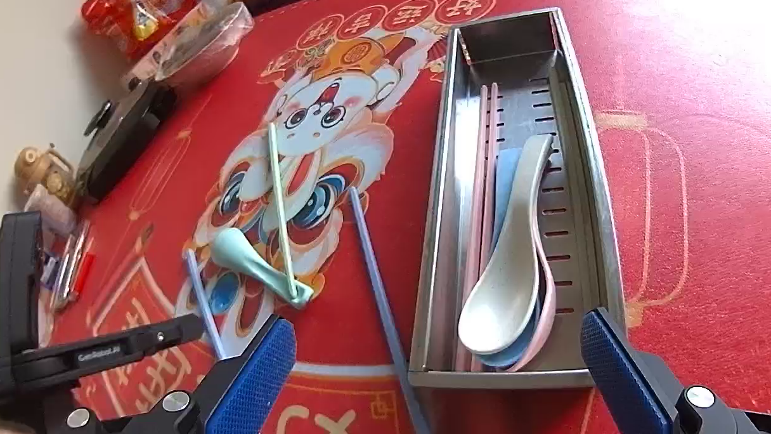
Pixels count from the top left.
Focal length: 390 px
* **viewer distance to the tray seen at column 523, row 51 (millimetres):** 314
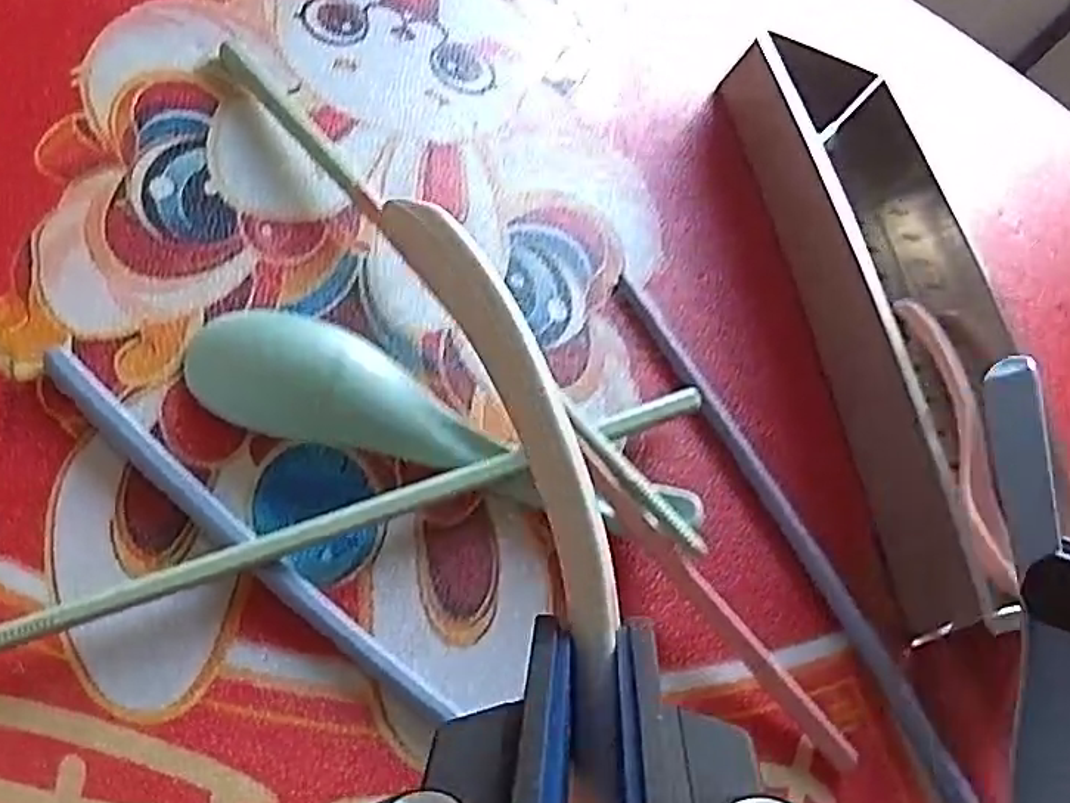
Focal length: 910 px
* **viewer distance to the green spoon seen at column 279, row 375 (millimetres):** 215
